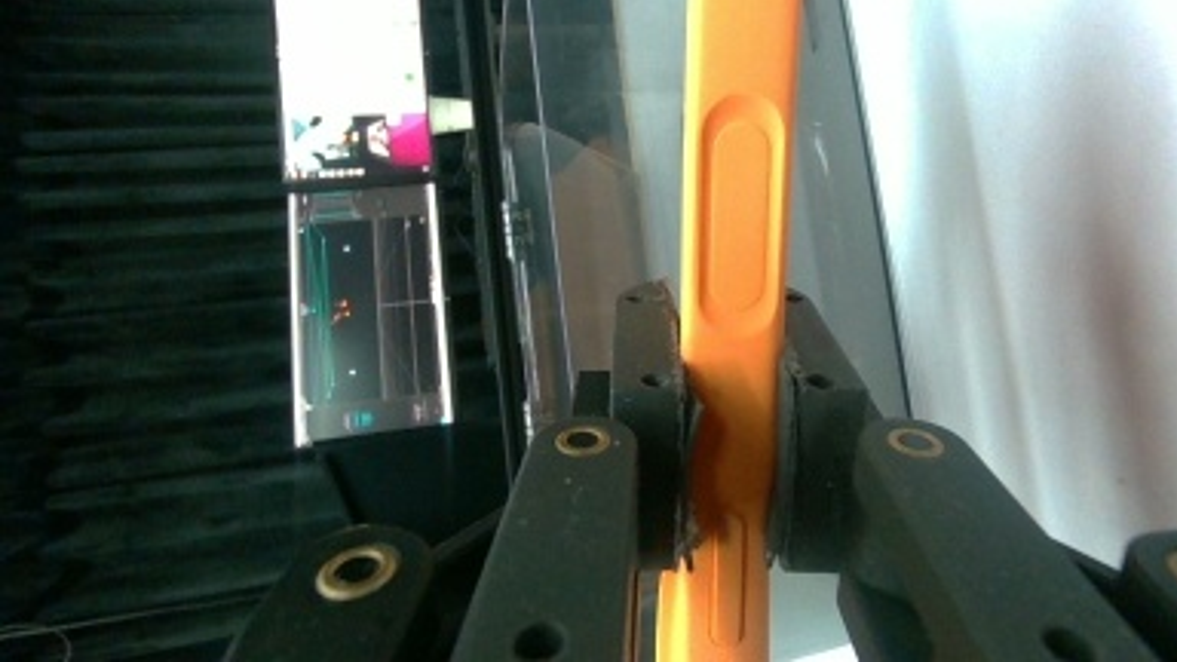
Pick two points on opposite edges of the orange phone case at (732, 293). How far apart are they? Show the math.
True size: about 1.3 cm
Edges: (683, 291), (784, 296)
Size in the image = sqrt((784 - 683)^2 + (296 - 291)^2) = 101 px
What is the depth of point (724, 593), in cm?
8.4
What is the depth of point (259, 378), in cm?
206.5
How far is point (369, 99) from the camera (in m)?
1.785
